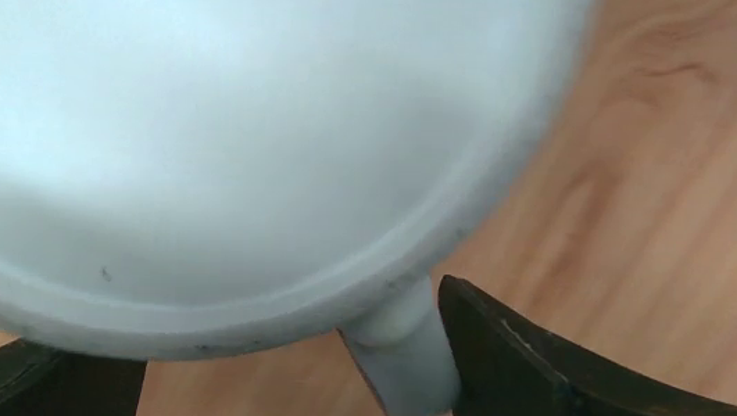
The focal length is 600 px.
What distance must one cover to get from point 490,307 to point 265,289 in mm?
67

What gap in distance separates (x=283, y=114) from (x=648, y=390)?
6.5 cm

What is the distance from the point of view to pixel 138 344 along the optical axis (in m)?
0.073

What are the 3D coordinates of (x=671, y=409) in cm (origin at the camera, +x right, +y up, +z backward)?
(3.8, -2.6, -7.9)

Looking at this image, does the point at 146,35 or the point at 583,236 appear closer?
the point at 146,35

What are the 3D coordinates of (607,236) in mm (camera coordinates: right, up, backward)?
(77, -9, -205)

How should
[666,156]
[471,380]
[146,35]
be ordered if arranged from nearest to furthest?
[146,35]
[471,380]
[666,156]

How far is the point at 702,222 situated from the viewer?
0.688ft

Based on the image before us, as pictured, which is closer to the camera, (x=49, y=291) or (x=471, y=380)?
(x=49, y=291)

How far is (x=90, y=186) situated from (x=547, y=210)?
158mm

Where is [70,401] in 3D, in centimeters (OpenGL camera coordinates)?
(-5.1, -3.3, -9.5)

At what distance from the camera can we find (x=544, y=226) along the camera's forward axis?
0.200 m

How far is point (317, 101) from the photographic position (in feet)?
0.236

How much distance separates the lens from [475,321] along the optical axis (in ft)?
0.398

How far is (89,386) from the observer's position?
0.341ft

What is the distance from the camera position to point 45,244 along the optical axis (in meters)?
0.068

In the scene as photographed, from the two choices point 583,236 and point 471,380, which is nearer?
point 471,380

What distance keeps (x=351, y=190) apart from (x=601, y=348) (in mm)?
169

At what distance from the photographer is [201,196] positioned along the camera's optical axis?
7.1cm

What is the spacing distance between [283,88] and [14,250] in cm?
3.8

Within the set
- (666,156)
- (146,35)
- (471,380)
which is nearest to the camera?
(146,35)

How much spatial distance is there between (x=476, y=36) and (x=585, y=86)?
0.420 feet

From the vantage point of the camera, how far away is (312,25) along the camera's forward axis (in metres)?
0.070
